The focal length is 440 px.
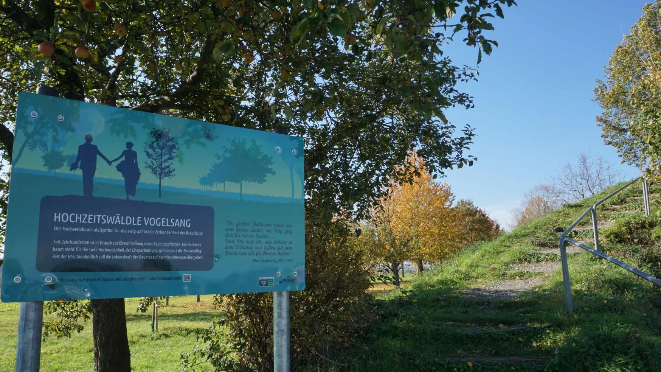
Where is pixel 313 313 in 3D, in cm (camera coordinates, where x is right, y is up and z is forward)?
(-23, -175, 605)

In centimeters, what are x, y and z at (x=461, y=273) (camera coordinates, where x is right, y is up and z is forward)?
(331, -220, 1116)

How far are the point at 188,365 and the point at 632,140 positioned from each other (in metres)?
17.8

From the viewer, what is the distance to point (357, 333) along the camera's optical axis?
6.74 m

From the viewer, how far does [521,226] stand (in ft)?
48.3

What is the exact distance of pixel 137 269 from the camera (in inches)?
92.2

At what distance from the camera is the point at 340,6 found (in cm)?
255

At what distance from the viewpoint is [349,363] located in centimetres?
573

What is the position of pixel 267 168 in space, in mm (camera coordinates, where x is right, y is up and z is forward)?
(-435, 120, 3024)

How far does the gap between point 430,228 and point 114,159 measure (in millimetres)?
21285

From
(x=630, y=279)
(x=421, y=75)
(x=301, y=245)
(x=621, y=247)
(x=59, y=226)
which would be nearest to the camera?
(x=59, y=226)

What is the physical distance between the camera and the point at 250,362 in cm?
585

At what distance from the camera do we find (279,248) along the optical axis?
9.58 feet

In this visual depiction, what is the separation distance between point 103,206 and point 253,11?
123 inches

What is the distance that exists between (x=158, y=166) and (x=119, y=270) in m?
0.61

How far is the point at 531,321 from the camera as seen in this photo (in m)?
6.26

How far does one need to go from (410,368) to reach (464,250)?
1086 cm

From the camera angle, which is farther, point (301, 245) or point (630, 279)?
point (630, 279)

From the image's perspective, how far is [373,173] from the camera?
613 centimetres

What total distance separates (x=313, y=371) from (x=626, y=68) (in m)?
20.9

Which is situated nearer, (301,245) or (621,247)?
(301,245)

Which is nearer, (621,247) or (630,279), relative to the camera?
(630,279)

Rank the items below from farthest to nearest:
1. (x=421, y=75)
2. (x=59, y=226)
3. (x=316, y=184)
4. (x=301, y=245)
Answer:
(x=316, y=184) → (x=421, y=75) → (x=301, y=245) → (x=59, y=226)
